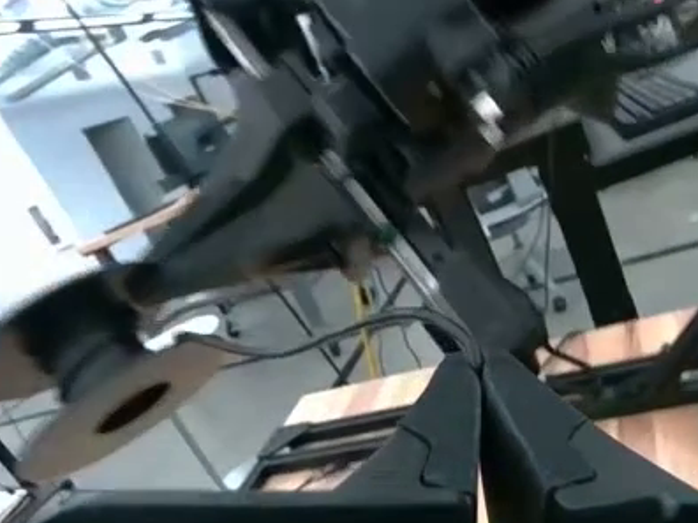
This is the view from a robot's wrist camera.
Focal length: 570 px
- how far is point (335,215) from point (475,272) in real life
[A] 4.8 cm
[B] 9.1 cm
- [A] 4.8 cm
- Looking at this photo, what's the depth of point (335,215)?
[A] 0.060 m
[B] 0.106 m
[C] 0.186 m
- [C] 0.186 m
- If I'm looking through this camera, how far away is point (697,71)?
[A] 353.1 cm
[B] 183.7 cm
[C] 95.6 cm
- [C] 95.6 cm
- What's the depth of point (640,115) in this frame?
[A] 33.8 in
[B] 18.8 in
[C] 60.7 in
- [A] 33.8 in
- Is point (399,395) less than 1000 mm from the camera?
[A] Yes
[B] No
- [A] Yes
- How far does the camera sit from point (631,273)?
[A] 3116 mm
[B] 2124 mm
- [B] 2124 mm
